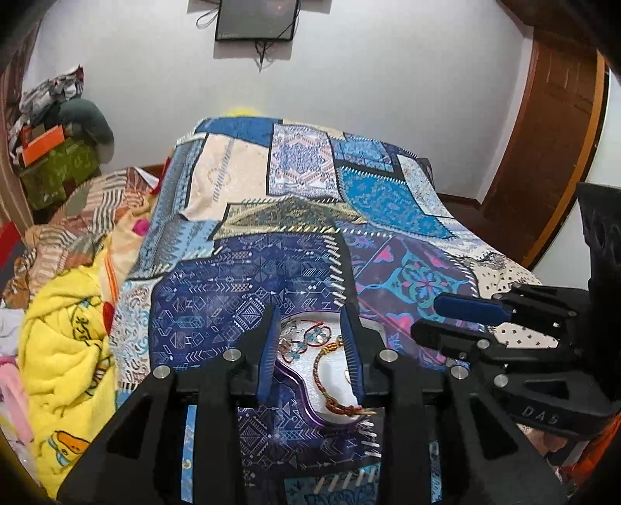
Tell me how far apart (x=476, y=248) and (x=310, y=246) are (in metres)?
0.361

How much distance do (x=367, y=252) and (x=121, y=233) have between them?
0.445 metres

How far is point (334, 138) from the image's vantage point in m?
0.677

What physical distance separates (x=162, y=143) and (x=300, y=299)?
1.432 meters

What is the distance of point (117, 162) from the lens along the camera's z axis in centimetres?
108.0

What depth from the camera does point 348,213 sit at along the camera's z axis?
40.9 cm

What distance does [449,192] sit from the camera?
1.784m

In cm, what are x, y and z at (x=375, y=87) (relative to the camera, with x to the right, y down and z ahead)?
(37.7, -95.8, 113.2)

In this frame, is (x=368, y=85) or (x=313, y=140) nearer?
(x=313, y=140)

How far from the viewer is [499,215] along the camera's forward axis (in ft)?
5.148

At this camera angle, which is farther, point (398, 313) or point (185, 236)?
point (185, 236)

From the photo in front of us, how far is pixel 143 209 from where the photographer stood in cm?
45.2

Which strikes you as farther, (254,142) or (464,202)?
(464,202)

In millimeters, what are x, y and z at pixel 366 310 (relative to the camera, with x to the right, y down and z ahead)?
(56, 61, 234)

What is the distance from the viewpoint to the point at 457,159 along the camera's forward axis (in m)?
1.547

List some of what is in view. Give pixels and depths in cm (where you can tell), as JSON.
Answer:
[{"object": "yellow blanket", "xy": [62, 334]}, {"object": "braided orange-red bracelet", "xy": [316, 371]}, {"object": "patchwork bedspread", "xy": [248, 288], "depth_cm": 22.1}]

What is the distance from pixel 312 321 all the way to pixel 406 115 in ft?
5.087

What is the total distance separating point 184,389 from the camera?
0.061 meters
